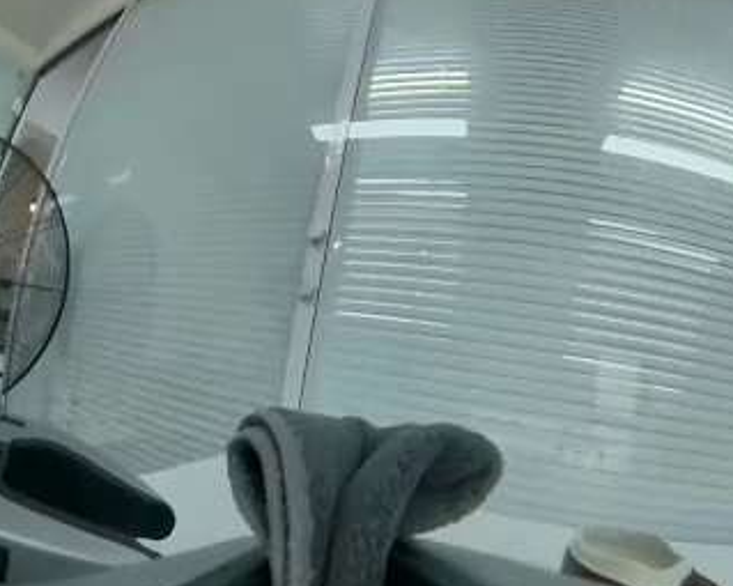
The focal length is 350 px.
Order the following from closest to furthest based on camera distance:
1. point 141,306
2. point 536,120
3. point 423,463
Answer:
point 423,463, point 536,120, point 141,306

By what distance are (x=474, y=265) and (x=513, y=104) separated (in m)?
0.294

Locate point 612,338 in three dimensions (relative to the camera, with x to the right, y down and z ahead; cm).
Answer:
(33.7, 4.9, 42.8)

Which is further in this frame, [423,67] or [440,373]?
[423,67]

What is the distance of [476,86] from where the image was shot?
22.63 inches

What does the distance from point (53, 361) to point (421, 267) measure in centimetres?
93.2

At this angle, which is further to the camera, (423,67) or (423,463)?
(423,67)

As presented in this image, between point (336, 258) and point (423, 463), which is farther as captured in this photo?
point (336, 258)

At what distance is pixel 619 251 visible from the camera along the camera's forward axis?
1.487 feet

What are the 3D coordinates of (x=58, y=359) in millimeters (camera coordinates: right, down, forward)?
(-793, 136, 687)

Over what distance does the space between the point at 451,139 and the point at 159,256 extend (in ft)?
1.956

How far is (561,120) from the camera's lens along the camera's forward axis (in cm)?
52.2

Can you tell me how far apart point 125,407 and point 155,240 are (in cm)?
36.8

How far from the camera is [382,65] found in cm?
63.5

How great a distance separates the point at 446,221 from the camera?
0.528 metres

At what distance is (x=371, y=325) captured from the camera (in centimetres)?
51.7

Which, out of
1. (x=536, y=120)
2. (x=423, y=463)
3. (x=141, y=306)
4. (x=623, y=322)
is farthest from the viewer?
(x=141, y=306)

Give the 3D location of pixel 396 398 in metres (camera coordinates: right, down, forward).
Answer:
(0.045, 0.150, 0.480)

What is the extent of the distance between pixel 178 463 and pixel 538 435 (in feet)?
2.038

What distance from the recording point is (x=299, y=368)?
1.698ft

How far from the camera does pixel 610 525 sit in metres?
0.359

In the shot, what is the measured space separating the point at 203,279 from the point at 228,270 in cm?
5.9

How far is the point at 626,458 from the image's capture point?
381 millimetres
